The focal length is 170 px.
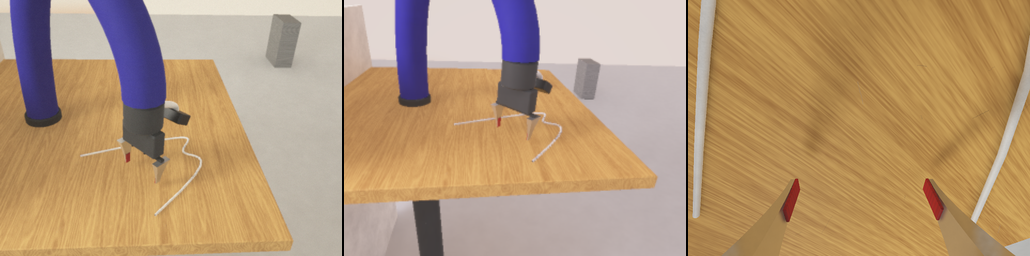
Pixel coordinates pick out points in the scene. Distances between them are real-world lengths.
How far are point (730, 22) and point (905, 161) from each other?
12.2cm

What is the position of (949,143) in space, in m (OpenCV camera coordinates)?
(0.058, 0.010, 0.109)

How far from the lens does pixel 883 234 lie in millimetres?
164

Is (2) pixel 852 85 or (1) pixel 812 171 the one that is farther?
(1) pixel 812 171

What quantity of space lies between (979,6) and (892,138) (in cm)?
7.5

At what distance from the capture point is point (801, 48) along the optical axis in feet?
0.271

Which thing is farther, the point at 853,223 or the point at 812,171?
the point at 853,223

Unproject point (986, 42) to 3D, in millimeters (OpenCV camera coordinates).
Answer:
(60, -40, 80)

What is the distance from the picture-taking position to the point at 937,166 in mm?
120

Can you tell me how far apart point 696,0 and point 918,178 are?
156 mm

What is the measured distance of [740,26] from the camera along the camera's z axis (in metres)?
0.078

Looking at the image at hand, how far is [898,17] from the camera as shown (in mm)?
76

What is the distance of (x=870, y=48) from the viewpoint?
0.270 feet

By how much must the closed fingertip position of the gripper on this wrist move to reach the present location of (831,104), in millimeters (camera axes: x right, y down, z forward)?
(-18, -51, -18)

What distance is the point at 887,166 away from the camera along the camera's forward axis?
0.120 m

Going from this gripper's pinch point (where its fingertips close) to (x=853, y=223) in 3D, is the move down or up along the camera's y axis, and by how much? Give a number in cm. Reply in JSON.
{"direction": "down", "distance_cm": 4.9}

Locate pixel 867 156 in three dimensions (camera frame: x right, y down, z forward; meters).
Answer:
(0.006, 0.019, 0.116)

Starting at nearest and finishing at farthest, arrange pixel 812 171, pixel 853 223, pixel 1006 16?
pixel 1006 16 → pixel 812 171 → pixel 853 223

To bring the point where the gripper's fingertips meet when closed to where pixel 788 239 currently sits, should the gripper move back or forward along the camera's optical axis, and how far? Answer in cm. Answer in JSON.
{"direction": "forward", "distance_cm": 5.5}

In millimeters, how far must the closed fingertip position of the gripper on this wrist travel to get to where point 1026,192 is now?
128

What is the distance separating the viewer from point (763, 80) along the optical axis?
0.298 feet

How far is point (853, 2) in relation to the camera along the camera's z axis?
73 mm

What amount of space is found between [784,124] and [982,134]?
0.398ft

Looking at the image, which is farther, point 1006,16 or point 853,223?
point 853,223

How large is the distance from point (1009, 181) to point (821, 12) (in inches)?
6.44

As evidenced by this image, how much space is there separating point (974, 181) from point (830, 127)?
0.113 meters

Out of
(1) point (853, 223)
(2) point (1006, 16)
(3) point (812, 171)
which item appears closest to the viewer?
(2) point (1006, 16)
